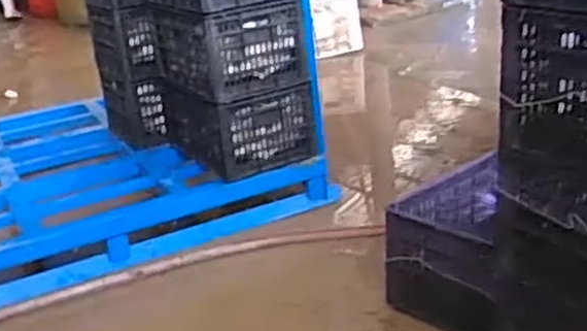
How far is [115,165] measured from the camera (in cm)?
225.2

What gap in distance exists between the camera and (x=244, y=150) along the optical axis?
197.7 cm

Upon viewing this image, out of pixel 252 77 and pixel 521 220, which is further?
pixel 252 77

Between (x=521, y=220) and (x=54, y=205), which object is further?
(x=54, y=205)

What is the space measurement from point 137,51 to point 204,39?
1.257 ft

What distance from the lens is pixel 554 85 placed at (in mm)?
1092

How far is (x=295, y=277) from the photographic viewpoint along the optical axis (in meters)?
1.822

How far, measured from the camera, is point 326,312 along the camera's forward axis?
5.876ft

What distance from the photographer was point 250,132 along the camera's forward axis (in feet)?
6.471

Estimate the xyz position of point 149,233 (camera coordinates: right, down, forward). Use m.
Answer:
(-0.363, 0.169, 1.909)

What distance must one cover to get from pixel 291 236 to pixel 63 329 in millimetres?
584

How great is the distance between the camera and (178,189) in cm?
200.8

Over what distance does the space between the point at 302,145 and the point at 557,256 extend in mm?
990

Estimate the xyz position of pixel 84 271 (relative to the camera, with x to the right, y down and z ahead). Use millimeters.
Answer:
(-513, 258, 1865)

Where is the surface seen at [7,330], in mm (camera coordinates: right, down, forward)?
(-671, 384, 1786)

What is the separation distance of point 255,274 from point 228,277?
6.7 cm

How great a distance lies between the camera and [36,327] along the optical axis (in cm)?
179.7

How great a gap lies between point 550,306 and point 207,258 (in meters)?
0.897

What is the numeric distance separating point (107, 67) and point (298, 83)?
706 mm

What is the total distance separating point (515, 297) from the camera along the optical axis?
3.962 ft
